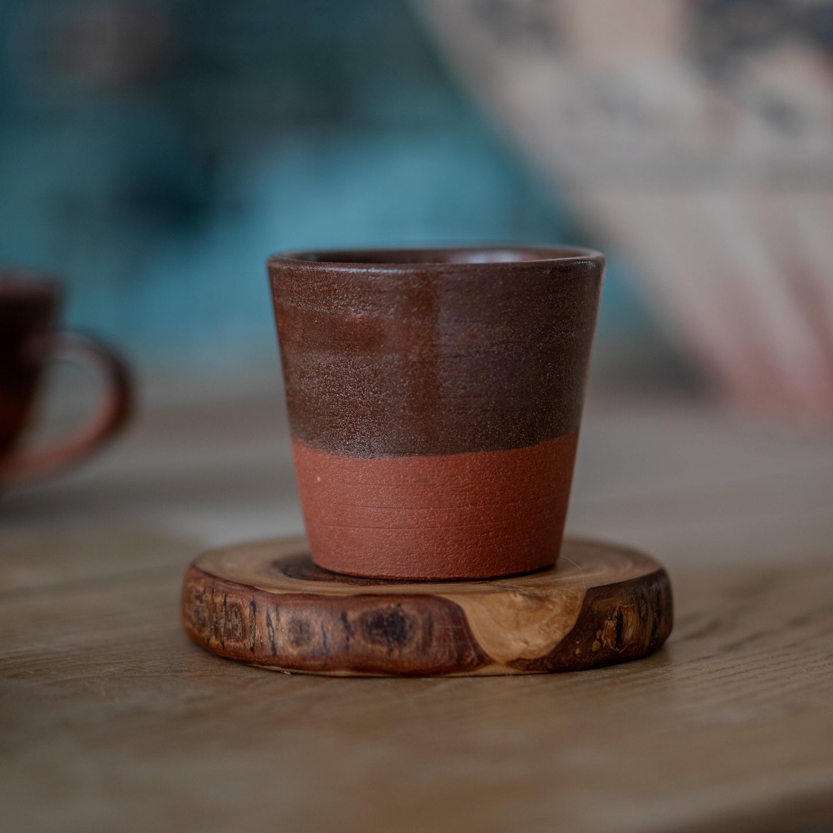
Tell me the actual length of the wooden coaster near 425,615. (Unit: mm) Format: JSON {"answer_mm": 99}
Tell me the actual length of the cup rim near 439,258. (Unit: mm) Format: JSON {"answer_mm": 75}
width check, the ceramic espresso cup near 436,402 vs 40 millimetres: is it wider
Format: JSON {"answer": true}
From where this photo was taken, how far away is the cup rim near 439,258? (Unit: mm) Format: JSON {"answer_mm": 414}
